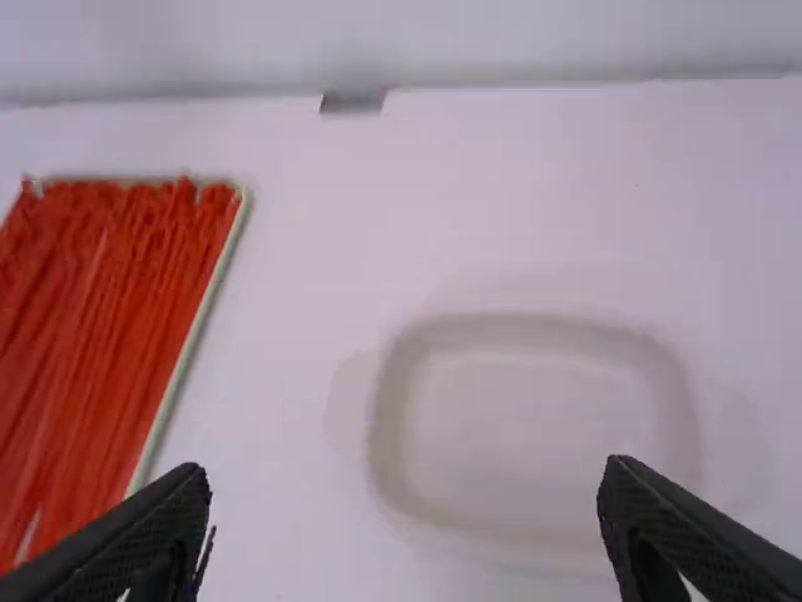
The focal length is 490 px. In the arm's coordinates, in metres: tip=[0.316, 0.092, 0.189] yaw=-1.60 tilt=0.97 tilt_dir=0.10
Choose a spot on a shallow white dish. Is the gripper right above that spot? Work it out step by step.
Shallow white dish: pixel (534, 420)
Where the gripper would land: (478, 545)
Gap right in the image ~ 0.041 m
Gap up in the image ~ 0.071 m
Image right, in the arm's axes = (cos(yaw), sin(yaw)) = (cos(-1.60), sin(-1.60)) = (-0.029, -1.000)
Image up, in the arm's axes = (-sin(yaw), cos(yaw)) = (1.000, -0.029)
Move = gap right * image right + gap up * image up = 0.041 * (-0.029, -1.000) + 0.071 * (1.000, -0.029) = (0.070, -0.043) m
Goal = tip + move = (0.316, 0.092) + (0.070, -0.043) = (0.386, 0.049) m
Length of the move = sqrt(0.070**2 + (-0.043)**2) = 0.082 m
Lined up (within 0.02 m)? 0.082 >= 0.02, so no
